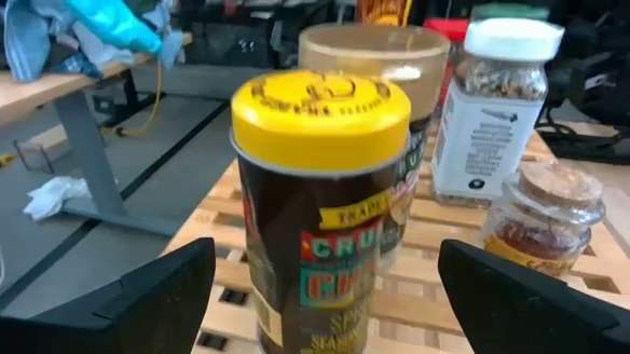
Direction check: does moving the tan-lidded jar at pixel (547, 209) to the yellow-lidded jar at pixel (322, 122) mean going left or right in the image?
left
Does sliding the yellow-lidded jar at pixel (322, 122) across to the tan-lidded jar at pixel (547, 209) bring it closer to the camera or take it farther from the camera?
farther
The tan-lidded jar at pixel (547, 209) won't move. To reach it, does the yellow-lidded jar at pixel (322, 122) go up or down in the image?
down
